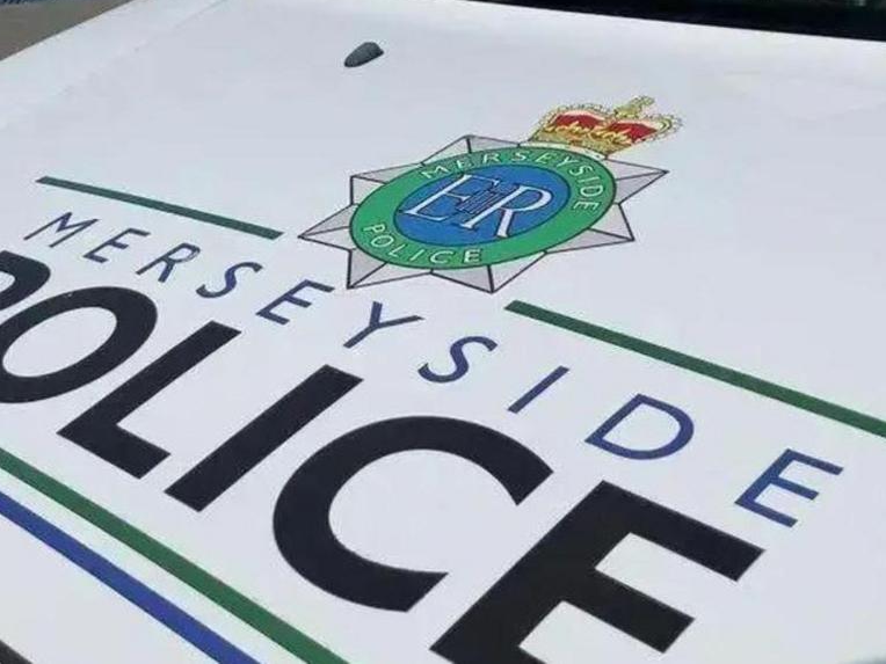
Input: What is the longest dimension of the crown emblem on badge seen at 604,125?
Output: 0.4 feet.
